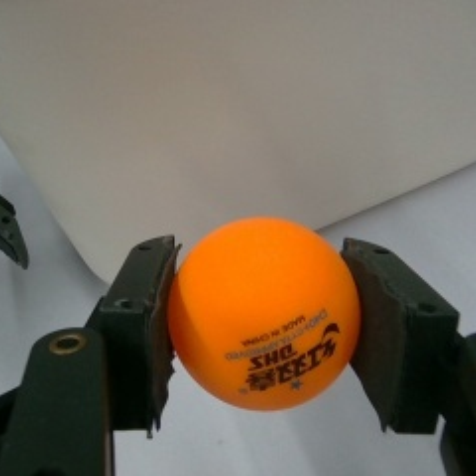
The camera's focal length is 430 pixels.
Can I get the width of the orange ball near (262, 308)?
Just about 1.3 inches.
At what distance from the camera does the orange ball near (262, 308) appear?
Estimated at 2.6 inches.
